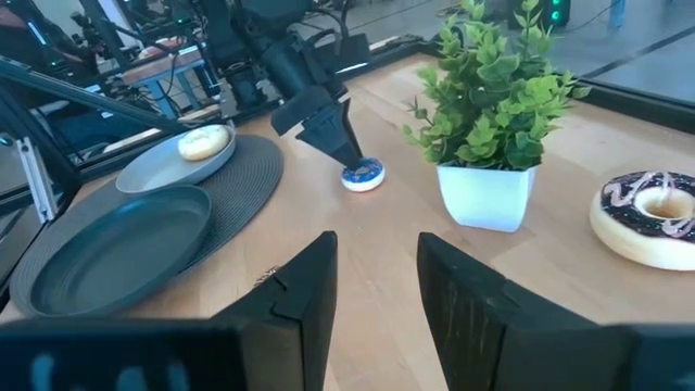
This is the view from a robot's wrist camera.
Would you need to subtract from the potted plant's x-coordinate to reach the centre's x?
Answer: Yes.
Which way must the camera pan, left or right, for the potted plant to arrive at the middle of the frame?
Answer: Right.
